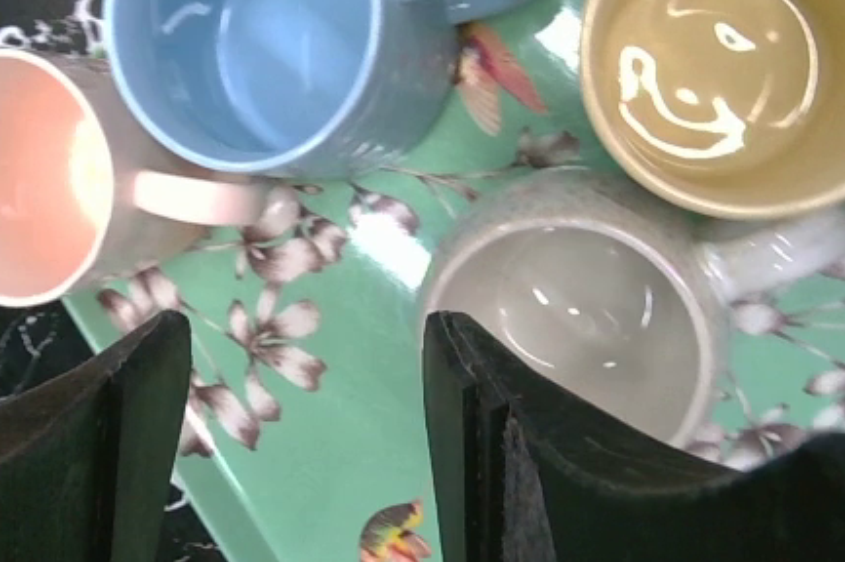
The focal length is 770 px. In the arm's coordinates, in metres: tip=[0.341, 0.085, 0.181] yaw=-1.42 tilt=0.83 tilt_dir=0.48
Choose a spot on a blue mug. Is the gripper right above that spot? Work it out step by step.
Blue mug: pixel (250, 18)
Where the gripper would land: (454, 239)
Error right in the image ≈ -0.084 m
Error up in the image ≈ 0.088 m
Image right, in the arm's axes = (cos(yaw), sin(yaw)) = (cos(-1.42), sin(-1.42)) = (0.150, -0.989)
Image up, in the arm's axes = (-sin(yaw), cos(yaw)) = (0.989, 0.150)
Move = error right × image right + error up × image up = -0.084 × (0.150, -0.989) + 0.088 × (0.989, 0.150) = (0.074, 0.096) m
New position = tip + move = (0.341, 0.085) + (0.074, 0.096) = (0.415, 0.181) m
Length of the move = √(0.074² + 0.096²) = 0.121 m
Lined up (within 0.02 m)? 0.121 ≥ 0.02, so no
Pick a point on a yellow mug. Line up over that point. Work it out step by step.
Yellow mug: pixel (765, 36)
Where the gripper would land: (454, 239)
Error right in the image ≈ 0.103 m
Error up in the image ≈ 0.072 m
Image right, in the arm's axes = (cos(yaw), sin(yaw)) = (cos(-1.42), sin(-1.42)) = (0.150, -0.989)
Image up, in the arm's axes = (-sin(yaw), cos(yaw)) = (0.989, 0.150)
Move = error right × image right + error up × image up = 0.103 × (0.150, -0.989) + 0.072 × (0.989, 0.150) = (0.087, -0.091) m
New position = tip + move = (0.341, 0.085) + (0.087, -0.091) = (0.428, -0.006) m
Length of the move = √(0.087² + (-0.091)²) = 0.126 m
Lined up already (within 0.02 m)? 0.126 ≥ 0.02, so no
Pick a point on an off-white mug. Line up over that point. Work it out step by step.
Off-white mug: pixel (580, 319)
Where the gripper would land: (454, 239)
Error right in the image ≈ 0.048 m
Error up in the image ≈ -0.028 m
Image right, in the arm's axes = (cos(yaw), sin(yaw)) = (cos(-1.42), sin(-1.42)) = (0.150, -0.989)
Image up, in the arm's axes = (-sin(yaw), cos(yaw)) = (0.989, 0.150)
Move = error right × image right + error up × image up = 0.048 × (0.150, -0.989) + (-0.028) × (0.989, 0.150) = (-0.020, -0.052) m
New position = tip + move = (0.341, 0.085) + (-0.020, -0.052) = (0.321, 0.033) m
Length of the move = √((-0.020)² + (-0.052)²) = 0.056 m
Lined up already (within 0.02 m)? 0.056 ≥ 0.02, so no
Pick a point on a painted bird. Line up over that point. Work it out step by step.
Painted bird: pixel (395, 545)
Where the gripper would land: (454, 239)
Error right in the image ≈ -0.025 m
Error up in the image ≈ -0.135 m
Image right, in the arm's axes = (cos(yaw), sin(yaw)) = (cos(-1.42), sin(-1.42)) = (0.150, -0.989)
Image up, in the arm's axes = (-sin(yaw), cos(yaw)) = (0.989, 0.150)
Move = error right × image right + error up × image up = -0.025 × (0.150, -0.989) + (-0.135) × (0.989, 0.150) = (-0.137, 0.004) m
New position = tip + move = (0.341, 0.085) + (-0.137, 0.004) = (0.204, 0.089) m
Length of the move = √((-0.137)² + 0.004²) = 0.137 m
Lined up already (within 0.02 m)? 0.137 ≥ 0.02, so no
